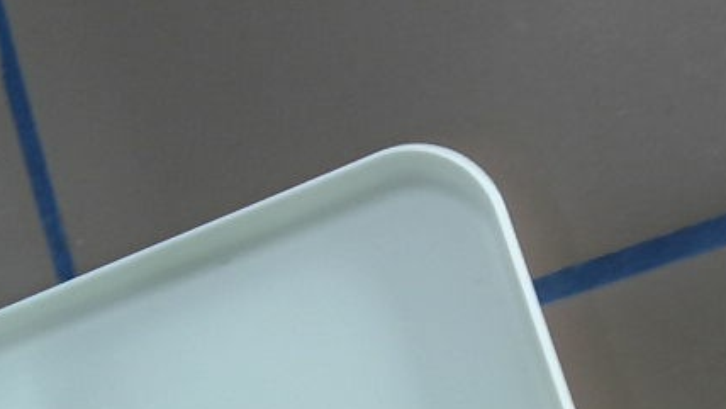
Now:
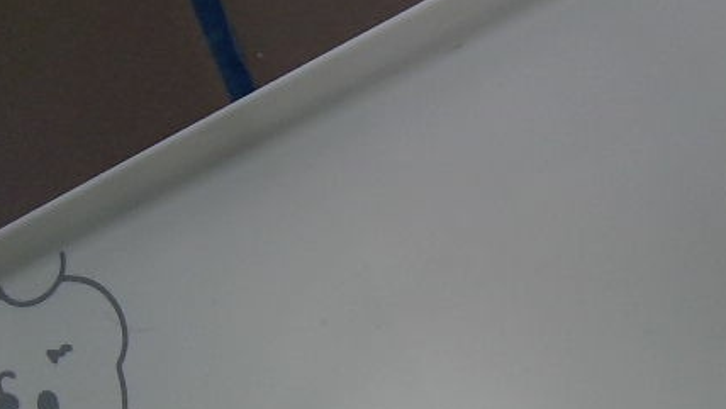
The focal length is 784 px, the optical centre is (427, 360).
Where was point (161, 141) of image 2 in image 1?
[1, 302]
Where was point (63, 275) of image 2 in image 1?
out of view
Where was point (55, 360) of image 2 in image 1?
out of view
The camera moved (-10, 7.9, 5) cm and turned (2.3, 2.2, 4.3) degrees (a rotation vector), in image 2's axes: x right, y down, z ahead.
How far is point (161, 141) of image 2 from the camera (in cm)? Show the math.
Match in image 1: (1, 302)
Lens distortion: small
Corrected for the turn = (1, 302) rotated by (-2.3, -2.2, -4.3) degrees = (-40, 366)
Shift in y = 366 − 141 = 225 px
Pixels from centre = 366 − 360 = 6 px
Depth = (focal length × move down − pixels from centre × move ahead) ÷ shift = (784 × 7.9 − 6 × 5) ÷ 225 = (6193.6 − 30) ÷ 225 = 6163.6 ÷ 225 = 27.4 cm
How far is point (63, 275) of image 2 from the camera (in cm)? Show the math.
Match in image 1: out of view, so can't triangulate
Depth ≈ 27.9 cm
